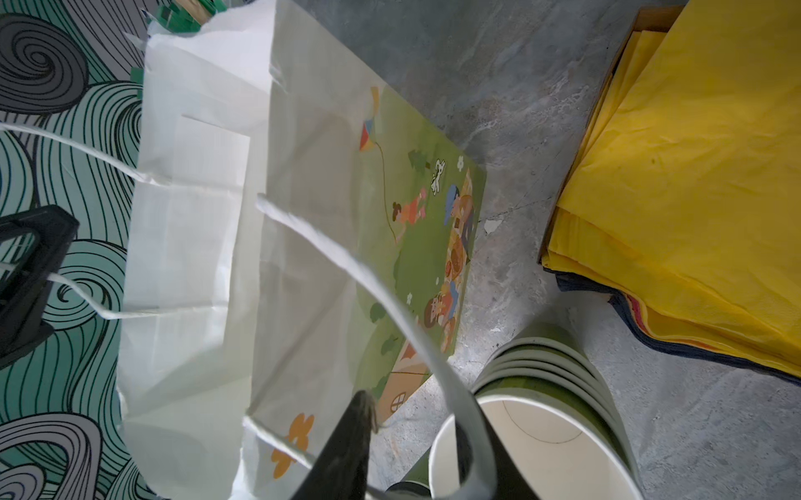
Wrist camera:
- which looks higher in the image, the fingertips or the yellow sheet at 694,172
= the yellow sheet at 694,172
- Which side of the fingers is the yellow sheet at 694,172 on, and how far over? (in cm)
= 21.7 right
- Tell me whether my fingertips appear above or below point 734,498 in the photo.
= above
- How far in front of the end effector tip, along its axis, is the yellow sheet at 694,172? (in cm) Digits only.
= 15.5
